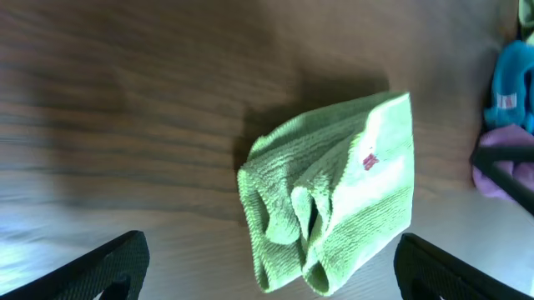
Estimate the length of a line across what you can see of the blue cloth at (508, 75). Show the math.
Actual span ≈ 11.6 cm
Edges: (508, 45), (508, 124)
Span in the image = 124 - 45 = 79 px
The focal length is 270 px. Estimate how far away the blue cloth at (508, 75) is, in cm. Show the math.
Depth = focal length × actual span / span in the image = 270 × 11.6 / 79 = 39.6 cm
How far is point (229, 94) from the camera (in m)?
0.17
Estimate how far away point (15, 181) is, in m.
0.12
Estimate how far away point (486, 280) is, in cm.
6.1
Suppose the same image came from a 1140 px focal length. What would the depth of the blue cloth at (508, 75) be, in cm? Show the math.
Depth = focal length × actual span / span in the image = 1140 × 11.6 / 79 = 167.4 cm
